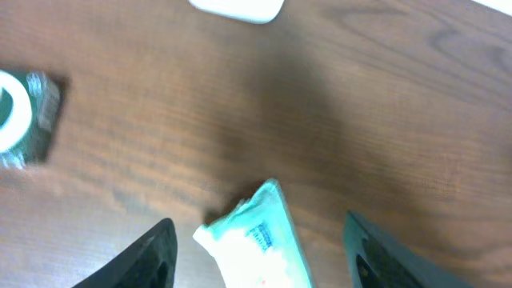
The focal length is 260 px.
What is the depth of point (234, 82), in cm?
24.7
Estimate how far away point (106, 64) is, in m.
0.23
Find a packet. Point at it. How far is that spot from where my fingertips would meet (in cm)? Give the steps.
Where the fingertips would meet: pixel (253, 238), depth ≈ 9.5 cm
Packet: pixel (250, 240), depth ≈ 18.4 cm
Forward = object depth - fingertip depth = 18.4 - 9.5 = 8.9 cm
Right of the fingertips ≈ -0.2 cm
Down from the fingertips ≈ 3.5 cm
Total distance = sqrt(forward^2 + right^2 + down^2) = sqrt(8.9^2 + (-0.2)^2 + 3.5^2) = 9.6 cm
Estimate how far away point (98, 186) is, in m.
0.20
